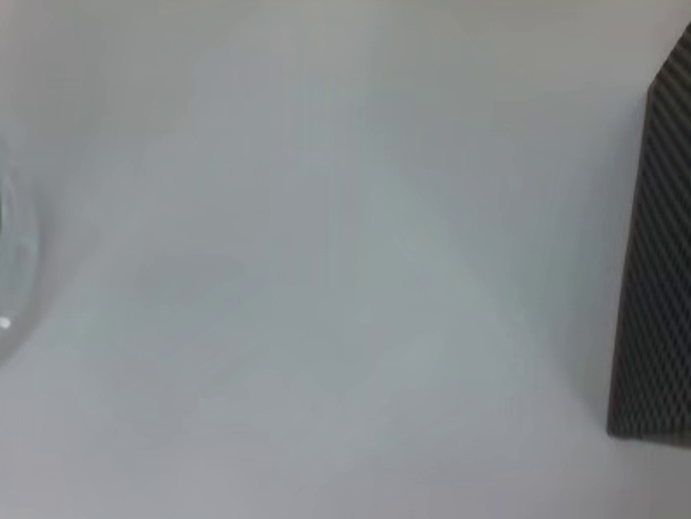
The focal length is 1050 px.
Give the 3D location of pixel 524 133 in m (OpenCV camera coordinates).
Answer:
(0.036, -0.025, 0.208)

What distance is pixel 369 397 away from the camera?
0.655 feet

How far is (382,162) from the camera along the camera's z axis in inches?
8.20

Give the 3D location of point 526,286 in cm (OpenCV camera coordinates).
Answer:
(3.5, 0.5, 20.2)

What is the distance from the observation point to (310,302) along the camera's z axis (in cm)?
20.4

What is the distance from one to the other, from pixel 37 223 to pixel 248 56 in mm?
53

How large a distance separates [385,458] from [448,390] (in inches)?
0.68

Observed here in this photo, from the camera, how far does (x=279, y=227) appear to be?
20.7 cm

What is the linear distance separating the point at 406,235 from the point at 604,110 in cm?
4.7

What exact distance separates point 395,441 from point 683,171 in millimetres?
73

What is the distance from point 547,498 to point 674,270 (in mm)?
57

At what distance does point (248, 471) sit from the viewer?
0.651 feet

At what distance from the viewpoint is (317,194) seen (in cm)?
20.8

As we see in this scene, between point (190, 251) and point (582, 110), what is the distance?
82mm

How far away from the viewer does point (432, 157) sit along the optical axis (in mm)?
208

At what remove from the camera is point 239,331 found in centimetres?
20.4

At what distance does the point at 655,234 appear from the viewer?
0.578ft

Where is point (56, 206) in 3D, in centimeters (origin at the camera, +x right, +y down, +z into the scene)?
(-5.7, -1.0, 21.1)
